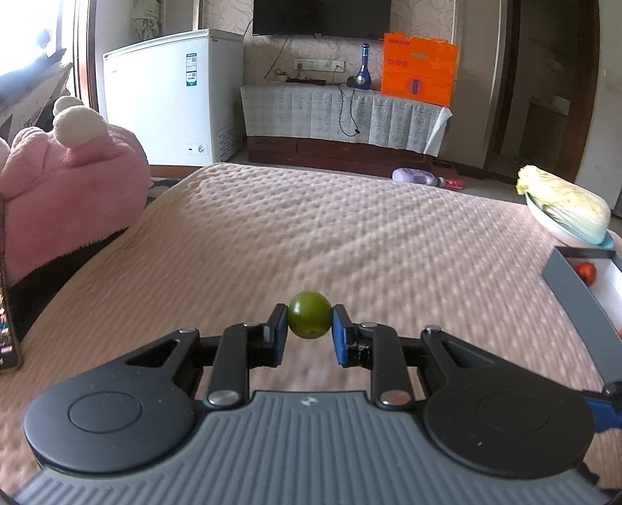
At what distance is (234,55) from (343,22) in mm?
739

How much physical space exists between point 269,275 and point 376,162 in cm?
154.5

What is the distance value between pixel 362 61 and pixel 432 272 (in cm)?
176.3

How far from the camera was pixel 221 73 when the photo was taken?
1420mm

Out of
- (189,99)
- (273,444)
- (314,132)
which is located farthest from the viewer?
(314,132)

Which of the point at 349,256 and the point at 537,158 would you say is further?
the point at 537,158

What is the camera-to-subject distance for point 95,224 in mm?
222

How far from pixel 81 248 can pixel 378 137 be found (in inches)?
63.22

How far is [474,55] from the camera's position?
1443 millimetres

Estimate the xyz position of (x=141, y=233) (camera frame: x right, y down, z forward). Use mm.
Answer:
(-193, -11, 290)

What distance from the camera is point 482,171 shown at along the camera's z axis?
188.9 centimetres

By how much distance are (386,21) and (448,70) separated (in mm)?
589

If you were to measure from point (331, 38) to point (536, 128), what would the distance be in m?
2.509

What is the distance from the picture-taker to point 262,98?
154.5 cm

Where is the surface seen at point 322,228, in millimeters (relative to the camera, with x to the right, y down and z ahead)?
(13, -16, 322)

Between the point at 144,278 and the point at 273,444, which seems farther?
the point at 144,278

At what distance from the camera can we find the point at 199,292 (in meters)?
0.228

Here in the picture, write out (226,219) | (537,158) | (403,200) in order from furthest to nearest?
(537,158), (403,200), (226,219)

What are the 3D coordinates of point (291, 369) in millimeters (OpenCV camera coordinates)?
(-13, 83, 178)

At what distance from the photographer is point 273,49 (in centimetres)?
170.5

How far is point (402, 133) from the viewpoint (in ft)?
4.997

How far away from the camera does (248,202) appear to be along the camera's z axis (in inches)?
14.33

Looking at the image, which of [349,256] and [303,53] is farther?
[303,53]
